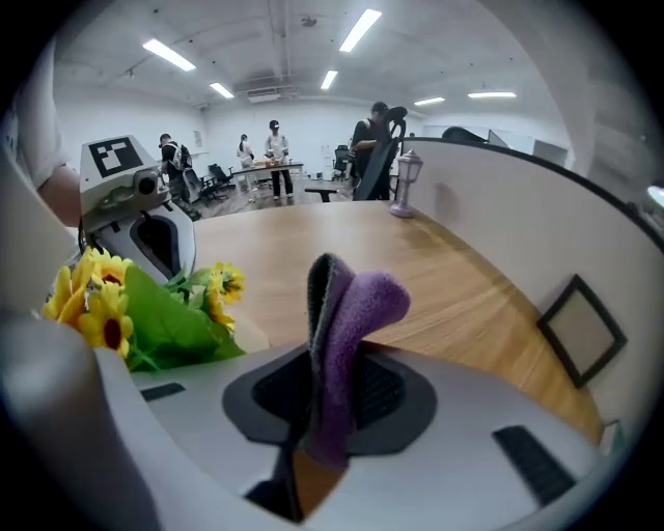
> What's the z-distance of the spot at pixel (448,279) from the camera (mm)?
Around 233 mm.
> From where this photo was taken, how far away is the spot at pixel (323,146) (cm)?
Around 458.8 cm.
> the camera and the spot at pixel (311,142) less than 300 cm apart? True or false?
False.
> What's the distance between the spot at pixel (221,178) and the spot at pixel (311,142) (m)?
Around 3.125 m.
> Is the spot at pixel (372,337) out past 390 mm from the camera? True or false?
False.
